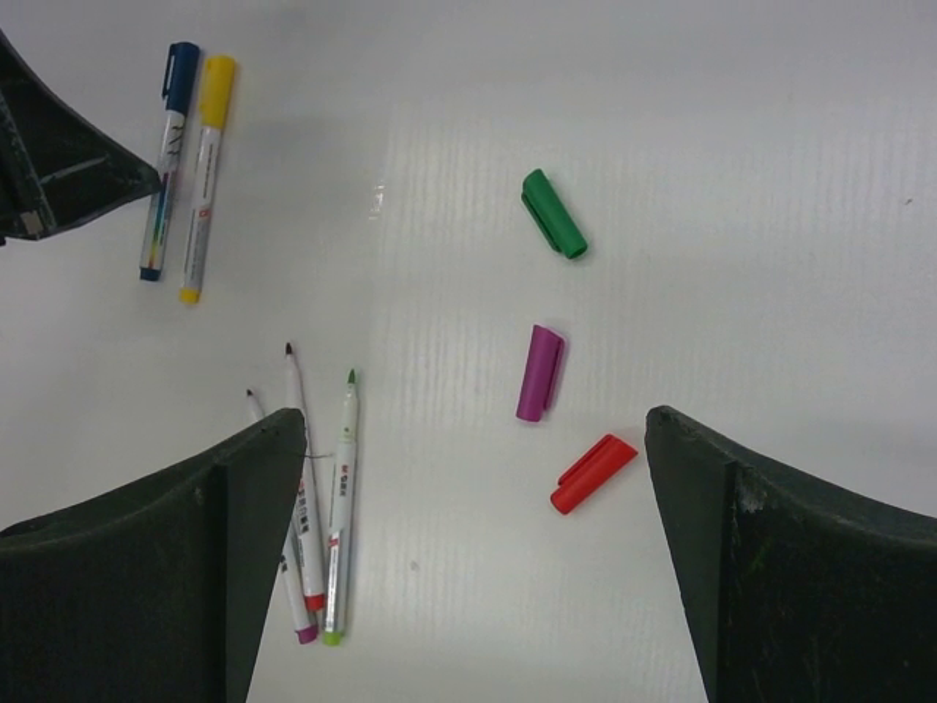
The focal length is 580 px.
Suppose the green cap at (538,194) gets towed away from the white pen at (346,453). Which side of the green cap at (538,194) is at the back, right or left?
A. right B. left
B. left
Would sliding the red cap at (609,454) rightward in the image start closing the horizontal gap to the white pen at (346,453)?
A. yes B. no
B. no
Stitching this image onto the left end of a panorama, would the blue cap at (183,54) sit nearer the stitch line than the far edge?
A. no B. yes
A. no
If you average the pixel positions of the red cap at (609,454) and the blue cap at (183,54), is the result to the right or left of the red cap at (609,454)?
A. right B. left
B. left
